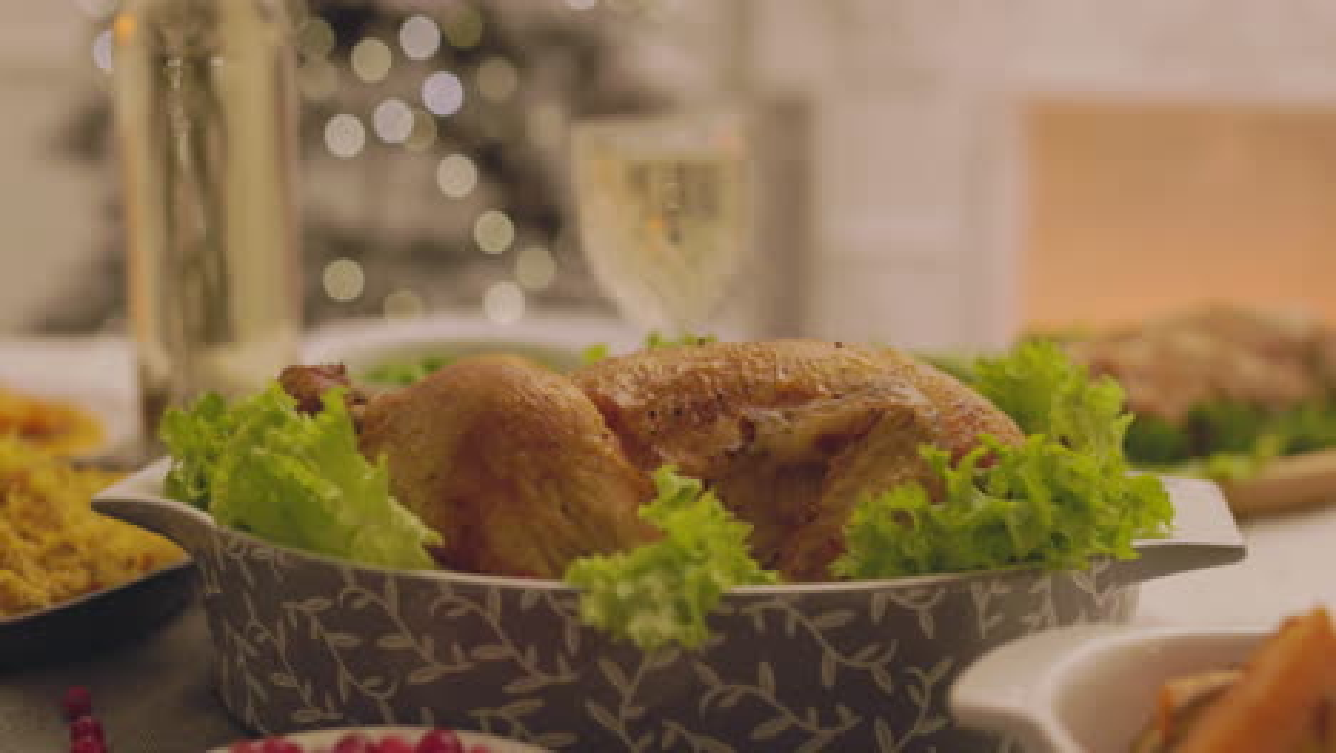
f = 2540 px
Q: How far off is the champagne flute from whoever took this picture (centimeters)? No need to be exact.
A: Somewhere near 139 centimeters.
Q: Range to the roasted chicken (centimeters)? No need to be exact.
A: Approximately 91 centimeters.
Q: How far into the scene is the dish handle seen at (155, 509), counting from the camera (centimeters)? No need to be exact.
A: 91 centimeters, roughly.
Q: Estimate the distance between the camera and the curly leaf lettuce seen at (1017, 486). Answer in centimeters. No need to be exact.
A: Looks like 87 centimeters.
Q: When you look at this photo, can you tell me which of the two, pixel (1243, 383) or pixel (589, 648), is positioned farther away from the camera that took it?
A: Pixel (1243, 383) is deeper.
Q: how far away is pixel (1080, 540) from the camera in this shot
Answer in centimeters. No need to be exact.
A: Roughly 85 centimeters from the viewpoint.
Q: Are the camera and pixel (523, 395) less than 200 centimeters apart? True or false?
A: True.
